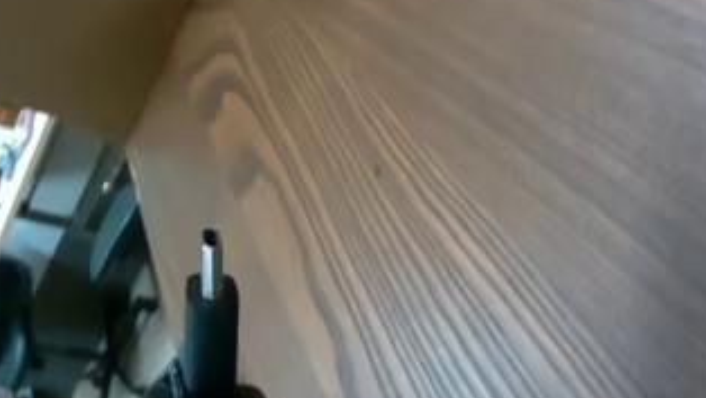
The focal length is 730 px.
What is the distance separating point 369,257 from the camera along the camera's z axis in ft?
1.440

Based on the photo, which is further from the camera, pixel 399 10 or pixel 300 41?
pixel 300 41

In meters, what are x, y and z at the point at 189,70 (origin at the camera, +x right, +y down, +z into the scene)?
(-0.175, -0.137, 0.758)

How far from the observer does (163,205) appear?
725 mm

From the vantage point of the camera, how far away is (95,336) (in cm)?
255.8

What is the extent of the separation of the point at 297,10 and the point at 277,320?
9.86 inches

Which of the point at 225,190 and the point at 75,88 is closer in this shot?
the point at 225,190

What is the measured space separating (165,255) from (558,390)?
17.84 inches

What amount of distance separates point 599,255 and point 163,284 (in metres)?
0.455

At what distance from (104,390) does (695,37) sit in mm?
2604

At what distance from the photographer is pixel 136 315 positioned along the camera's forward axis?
2.615 metres

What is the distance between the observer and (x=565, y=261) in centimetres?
33.3

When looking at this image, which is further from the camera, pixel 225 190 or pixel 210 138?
pixel 210 138

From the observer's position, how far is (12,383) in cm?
227.2

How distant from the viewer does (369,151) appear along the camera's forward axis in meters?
0.464

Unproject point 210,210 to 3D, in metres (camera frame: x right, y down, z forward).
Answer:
(-0.126, 0.010, 0.631)

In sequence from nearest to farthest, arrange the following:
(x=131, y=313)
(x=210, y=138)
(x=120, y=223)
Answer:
1. (x=210, y=138)
2. (x=120, y=223)
3. (x=131, y=313)

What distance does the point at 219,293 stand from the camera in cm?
9.4

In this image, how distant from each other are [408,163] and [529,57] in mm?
91

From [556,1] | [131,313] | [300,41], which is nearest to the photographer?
[556,1]

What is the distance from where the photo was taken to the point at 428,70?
43.6 cm

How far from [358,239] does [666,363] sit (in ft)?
0.646

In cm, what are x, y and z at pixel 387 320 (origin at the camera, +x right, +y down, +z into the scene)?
(1.6, 6.6, 41.3)
